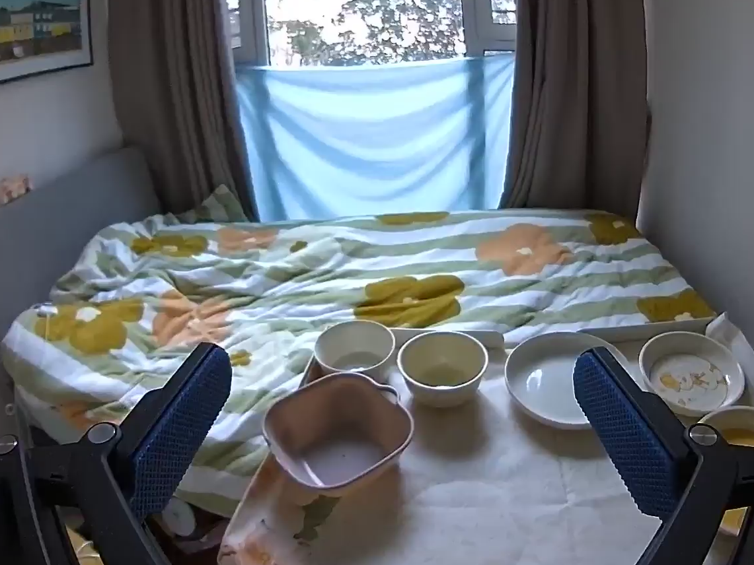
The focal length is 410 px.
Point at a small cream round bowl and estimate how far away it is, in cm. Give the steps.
Pixel: (443, 368)
Opposite edges: (400, 369), (486, 369)
Size in the image = 486 - 400 = 86 px
Real size ~ 11.3 cm
Distance from the camera = focal length * real size / size in the image = 410 * 11.3 / 86 = 53.9 cm
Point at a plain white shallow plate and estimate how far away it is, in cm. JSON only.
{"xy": [542, 362], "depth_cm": 55.2}
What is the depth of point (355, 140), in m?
1.70
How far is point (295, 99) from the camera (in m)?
1.63
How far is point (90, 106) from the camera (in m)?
1.22
